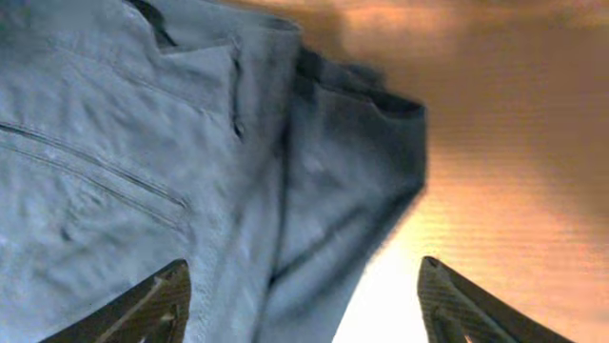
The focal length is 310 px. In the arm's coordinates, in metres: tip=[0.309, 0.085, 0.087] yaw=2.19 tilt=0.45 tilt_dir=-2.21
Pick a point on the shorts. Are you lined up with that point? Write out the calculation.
Shorts: pixel (172, 162)
Going straight down, the gripper lands at: (325, 227)
Gap right in the image ≈ -0.103 m
Gap up in the image ≈ 0.040 m
Image right, in the arm's axes = (cos(yaw), sin(yaw)) = (cos(2.19), sin(2.19)) = (-0.580, 0.814)
Image up, in the arm's axes = (-sin(yaw), cos(yaw)) = (-0.814, -0.580)
Move = gap right · image right + gap up · image up = -0.103 · (-0.580, 0.814) + 0.040 · (-0.814, -0.580) = (0.027, -0.107) m
New position = tip + move = (0.309, 0.085) + (0.027, -0.107) = (0.336, -0.022) m
Distance to move = √(0.027² + (-0.107)²) = 0.110 m
Lined up (within 0.02 m)? 0.110 ≥ 0.02, so no
